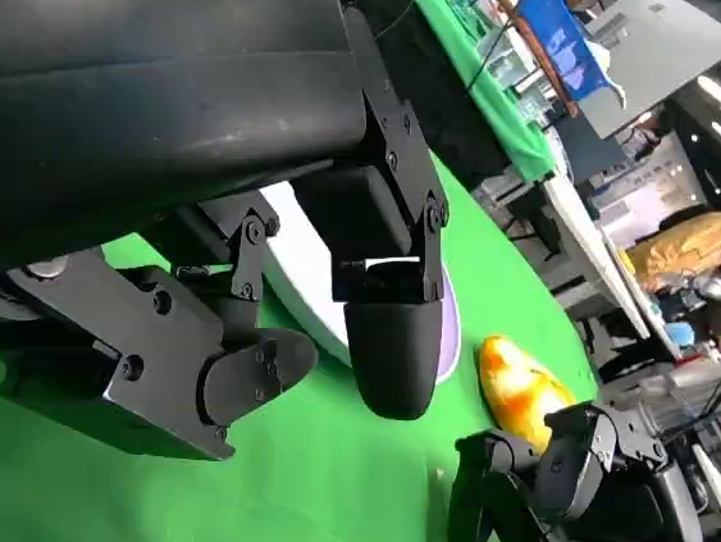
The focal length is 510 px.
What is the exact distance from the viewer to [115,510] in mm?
145

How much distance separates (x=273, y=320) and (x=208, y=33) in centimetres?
18.1

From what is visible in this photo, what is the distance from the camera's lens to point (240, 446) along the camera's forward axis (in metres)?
0.190

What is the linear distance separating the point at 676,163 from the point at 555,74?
185.32 inches

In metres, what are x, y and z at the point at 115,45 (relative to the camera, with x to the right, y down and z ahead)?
(-0.028, -0.026, 0.059)

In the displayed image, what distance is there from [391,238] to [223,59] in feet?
0.205

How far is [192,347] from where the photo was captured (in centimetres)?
9.9

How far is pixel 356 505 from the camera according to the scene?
0.723ft

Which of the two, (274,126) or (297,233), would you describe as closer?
(274,126)

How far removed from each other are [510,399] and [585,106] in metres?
1.245

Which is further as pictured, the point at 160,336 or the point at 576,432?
the point at 576,432

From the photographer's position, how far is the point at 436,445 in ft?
0.978

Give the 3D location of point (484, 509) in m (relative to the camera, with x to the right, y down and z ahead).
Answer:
(0.058, 0.113, 0.232)

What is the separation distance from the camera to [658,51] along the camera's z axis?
52.17 inches

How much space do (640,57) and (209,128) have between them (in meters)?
1.619

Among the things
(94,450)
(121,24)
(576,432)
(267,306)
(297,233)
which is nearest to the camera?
(121,24)

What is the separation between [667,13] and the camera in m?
1.387

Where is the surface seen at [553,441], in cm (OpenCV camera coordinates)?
(8.0, 7.1, 20.5)

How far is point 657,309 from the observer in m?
2.755

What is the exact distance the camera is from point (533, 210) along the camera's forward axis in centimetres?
322.6

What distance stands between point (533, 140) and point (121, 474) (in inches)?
39.52

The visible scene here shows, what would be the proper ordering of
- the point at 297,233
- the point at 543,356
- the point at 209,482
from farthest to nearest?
the point at 543,356, the point at 297,233, the point at 209,482
